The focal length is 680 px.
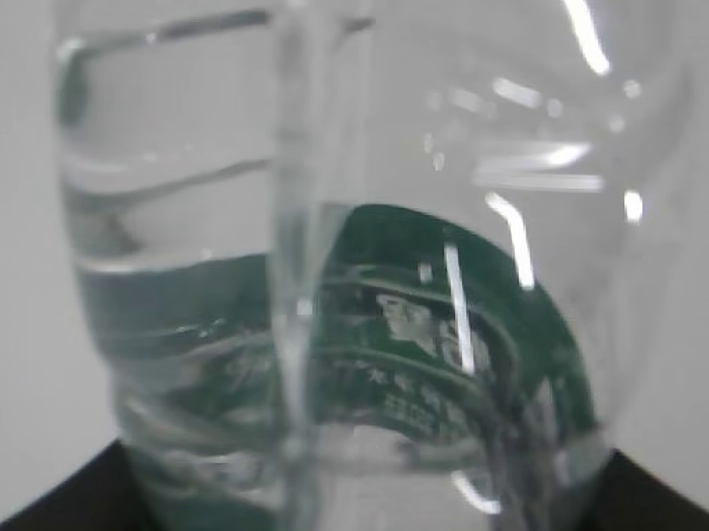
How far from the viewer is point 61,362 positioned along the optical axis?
0.355 metres

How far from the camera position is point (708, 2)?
0.931 ft

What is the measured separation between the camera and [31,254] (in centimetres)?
33.4

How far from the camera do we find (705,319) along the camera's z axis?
0.285m

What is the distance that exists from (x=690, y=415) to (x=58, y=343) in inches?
11.97

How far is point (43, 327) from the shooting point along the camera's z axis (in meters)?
0.349

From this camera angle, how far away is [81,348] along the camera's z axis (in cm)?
37.3

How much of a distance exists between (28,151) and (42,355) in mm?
103

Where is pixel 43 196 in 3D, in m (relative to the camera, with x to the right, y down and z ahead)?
(-0.156, -0.035, 0.343)

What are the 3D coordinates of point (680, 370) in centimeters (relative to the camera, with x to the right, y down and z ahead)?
(13.6, 4.4, 28.7)

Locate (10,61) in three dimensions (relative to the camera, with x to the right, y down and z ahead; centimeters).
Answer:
(-15.4, -9.2, 30.6)

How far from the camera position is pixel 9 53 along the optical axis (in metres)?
0.305

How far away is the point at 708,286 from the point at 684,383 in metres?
0.042

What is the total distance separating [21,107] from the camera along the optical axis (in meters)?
0.318

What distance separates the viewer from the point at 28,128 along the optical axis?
0.324 m
